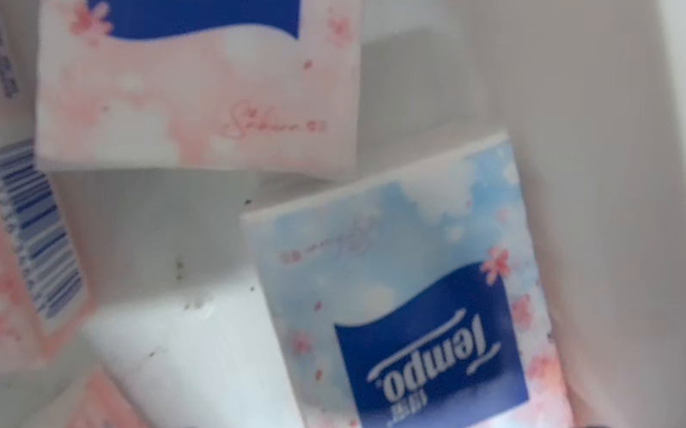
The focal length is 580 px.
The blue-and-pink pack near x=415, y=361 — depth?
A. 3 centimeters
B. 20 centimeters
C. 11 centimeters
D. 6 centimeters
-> C
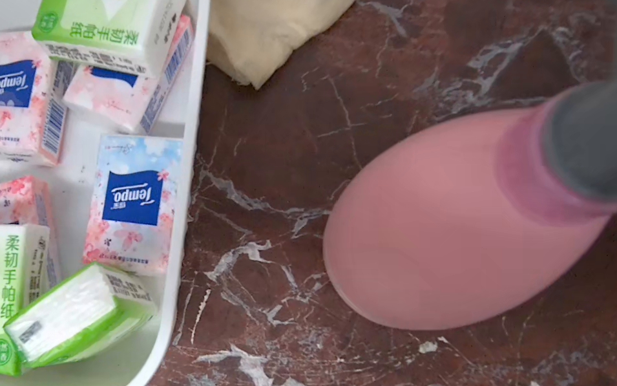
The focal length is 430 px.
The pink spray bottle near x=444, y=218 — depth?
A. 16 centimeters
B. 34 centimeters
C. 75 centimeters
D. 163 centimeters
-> A
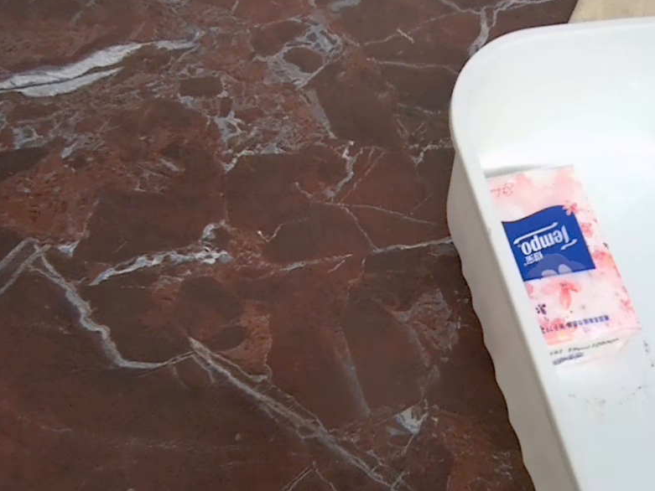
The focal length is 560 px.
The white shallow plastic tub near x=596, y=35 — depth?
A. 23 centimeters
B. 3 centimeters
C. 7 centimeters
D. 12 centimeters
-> A
